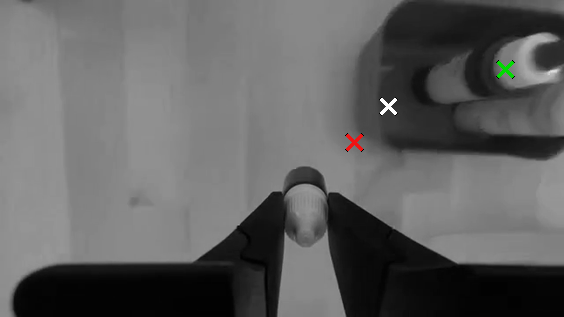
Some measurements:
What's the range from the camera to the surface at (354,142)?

24.9 cm

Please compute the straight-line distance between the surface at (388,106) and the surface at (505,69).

9.2 cm

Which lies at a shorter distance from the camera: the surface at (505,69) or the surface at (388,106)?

The surface at (505,69)

